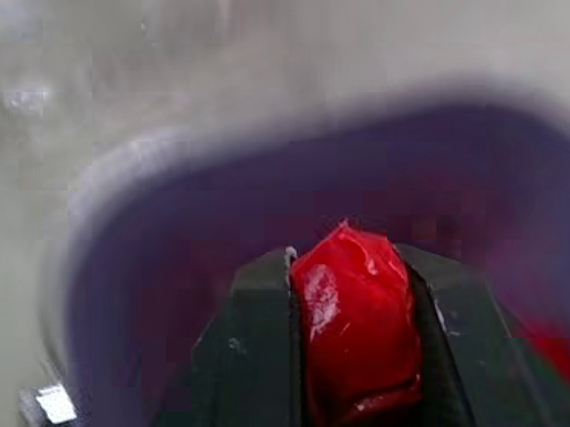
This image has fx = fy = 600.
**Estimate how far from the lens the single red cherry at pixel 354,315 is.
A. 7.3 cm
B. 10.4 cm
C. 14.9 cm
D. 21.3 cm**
A.

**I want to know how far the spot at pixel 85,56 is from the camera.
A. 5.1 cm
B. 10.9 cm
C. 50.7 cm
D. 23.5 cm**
D.

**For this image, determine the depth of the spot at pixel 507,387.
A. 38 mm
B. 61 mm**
B.

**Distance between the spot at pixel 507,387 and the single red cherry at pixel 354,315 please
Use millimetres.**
20 mm

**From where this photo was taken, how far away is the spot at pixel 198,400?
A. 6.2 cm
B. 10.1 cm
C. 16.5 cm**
A.

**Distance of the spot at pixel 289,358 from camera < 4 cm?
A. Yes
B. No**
B.

